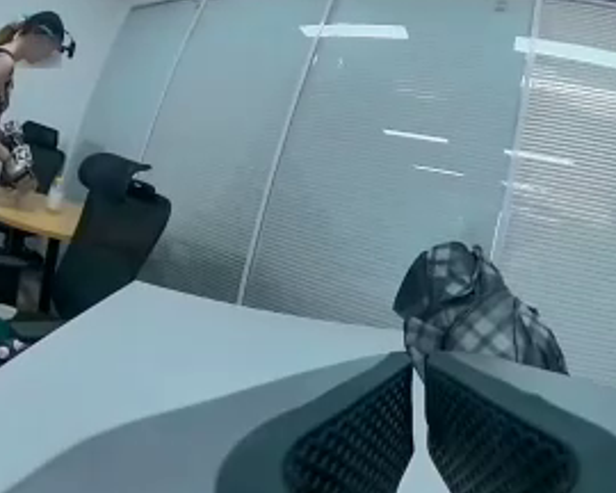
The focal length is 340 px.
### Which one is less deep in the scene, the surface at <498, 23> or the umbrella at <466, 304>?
the umbrella at <466, 304>

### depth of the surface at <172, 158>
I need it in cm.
roughly 206.1 centimetres

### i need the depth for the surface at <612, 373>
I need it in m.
roughly 0.939 metres

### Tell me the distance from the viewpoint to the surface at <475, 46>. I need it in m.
roughly 1.226 metres

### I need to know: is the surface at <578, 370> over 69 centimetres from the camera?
yes

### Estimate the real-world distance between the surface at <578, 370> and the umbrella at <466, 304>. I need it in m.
roughly 1.289 metres

